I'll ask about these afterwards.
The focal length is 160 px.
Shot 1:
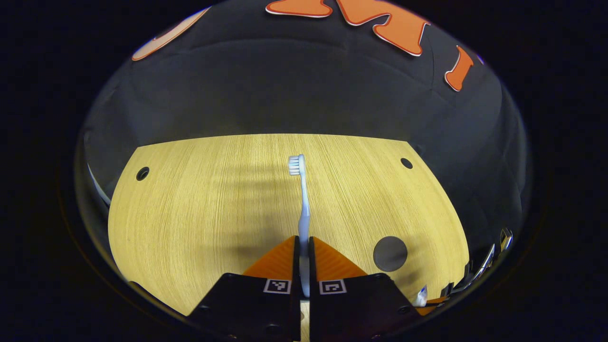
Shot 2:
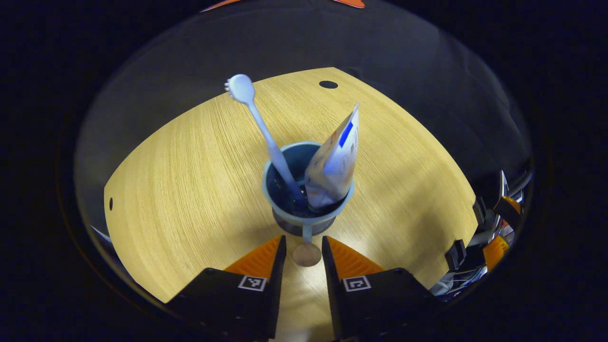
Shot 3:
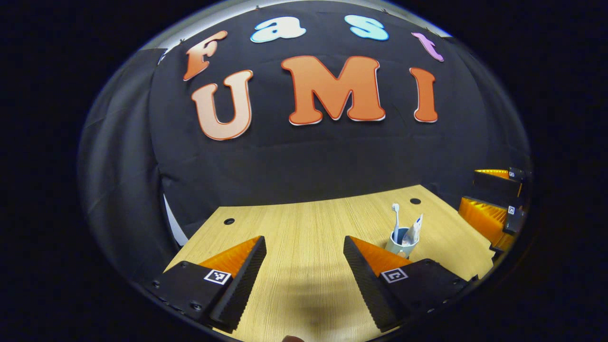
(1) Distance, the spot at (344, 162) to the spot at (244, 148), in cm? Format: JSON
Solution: {"answer_cm": 37.4}
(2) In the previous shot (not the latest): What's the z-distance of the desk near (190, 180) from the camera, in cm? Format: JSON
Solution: {"answer_cm": 23.0}
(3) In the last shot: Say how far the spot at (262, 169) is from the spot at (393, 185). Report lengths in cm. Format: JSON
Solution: {"answer_cm": 54.7}
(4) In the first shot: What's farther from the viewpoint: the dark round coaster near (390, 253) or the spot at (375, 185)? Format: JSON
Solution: {"answer": "spot at (375, 185)"}
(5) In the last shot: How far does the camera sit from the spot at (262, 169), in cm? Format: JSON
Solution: {"answer_cm": 55.7}
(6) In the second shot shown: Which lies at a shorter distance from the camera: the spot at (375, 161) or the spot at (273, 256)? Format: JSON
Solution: {"answer": "spot at (273, 256)"}
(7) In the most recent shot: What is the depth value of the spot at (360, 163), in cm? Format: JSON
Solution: {"answer_cm": 53.3}
